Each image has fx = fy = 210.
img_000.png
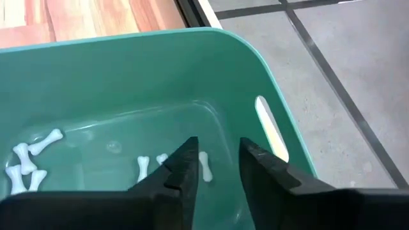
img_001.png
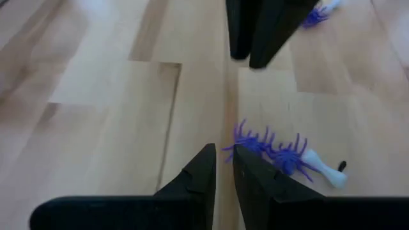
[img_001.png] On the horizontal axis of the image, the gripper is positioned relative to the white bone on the left.
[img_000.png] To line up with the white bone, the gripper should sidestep left.
